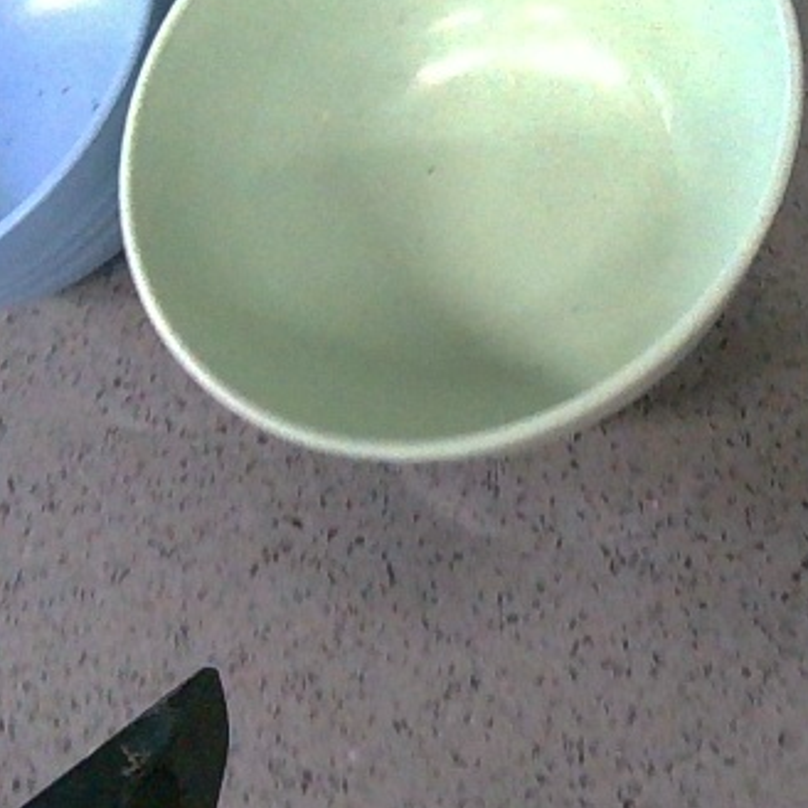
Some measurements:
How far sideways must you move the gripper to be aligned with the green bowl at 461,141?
Left by 2.5 centimetres
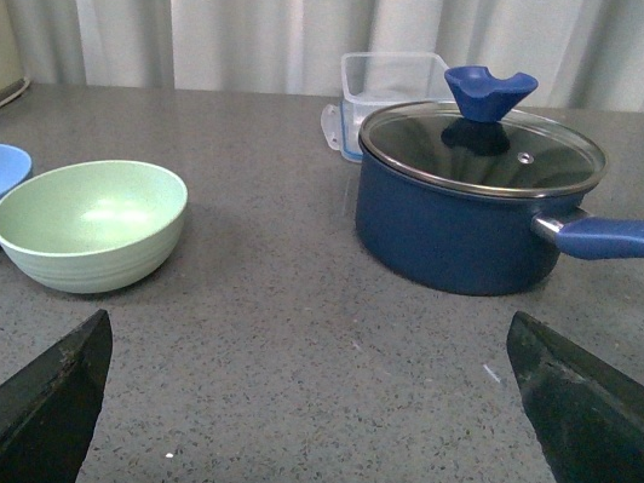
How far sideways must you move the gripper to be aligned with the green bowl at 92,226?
Left by 15.1 centimetres
